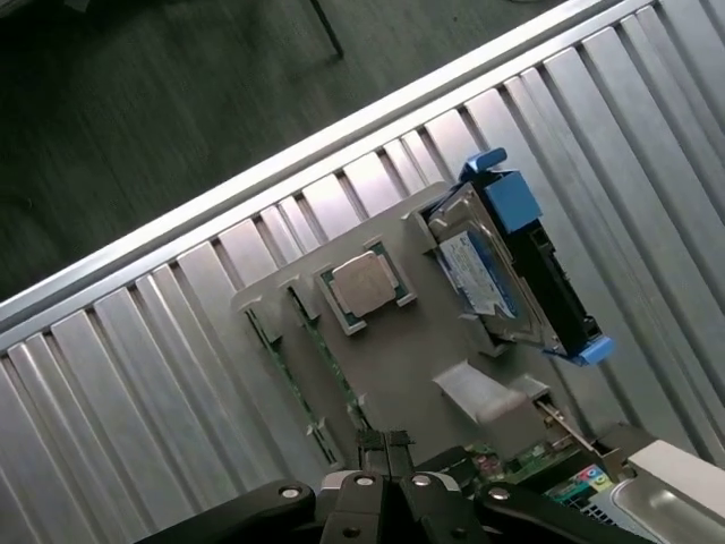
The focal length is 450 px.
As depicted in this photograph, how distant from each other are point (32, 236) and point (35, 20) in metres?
0.61

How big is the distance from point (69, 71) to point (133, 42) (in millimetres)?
192

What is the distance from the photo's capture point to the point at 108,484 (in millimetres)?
366

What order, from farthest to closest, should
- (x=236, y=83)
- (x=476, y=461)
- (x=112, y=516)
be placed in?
(x=236, y=83) → (x=112, y=516) → (x=476, y=461)

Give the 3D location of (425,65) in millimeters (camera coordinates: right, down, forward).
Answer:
(180, -597, 1250)

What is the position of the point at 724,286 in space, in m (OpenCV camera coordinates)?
(0.317, 0.008, 0.386)

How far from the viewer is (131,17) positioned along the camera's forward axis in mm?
1236

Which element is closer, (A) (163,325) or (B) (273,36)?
(A) (163,325)

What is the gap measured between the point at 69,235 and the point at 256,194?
1.07 metres

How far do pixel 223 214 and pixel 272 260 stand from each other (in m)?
0.06

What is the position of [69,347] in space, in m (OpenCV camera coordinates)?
(-0.244, 0.059, 0.369)

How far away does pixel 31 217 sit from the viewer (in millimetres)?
1190

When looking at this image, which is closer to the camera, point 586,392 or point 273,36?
point 586,392

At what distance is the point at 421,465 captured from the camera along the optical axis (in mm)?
338

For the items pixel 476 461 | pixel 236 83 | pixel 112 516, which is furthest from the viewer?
pixel 236 83

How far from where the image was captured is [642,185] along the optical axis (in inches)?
15.20

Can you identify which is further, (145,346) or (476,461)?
(145,346)

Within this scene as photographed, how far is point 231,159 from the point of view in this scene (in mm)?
1212

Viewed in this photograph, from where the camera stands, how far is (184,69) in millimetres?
1227

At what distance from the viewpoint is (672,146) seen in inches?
15.28

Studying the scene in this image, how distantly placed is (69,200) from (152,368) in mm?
1067

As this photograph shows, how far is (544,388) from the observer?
336 millimetres

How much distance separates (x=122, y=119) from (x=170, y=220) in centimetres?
104.6
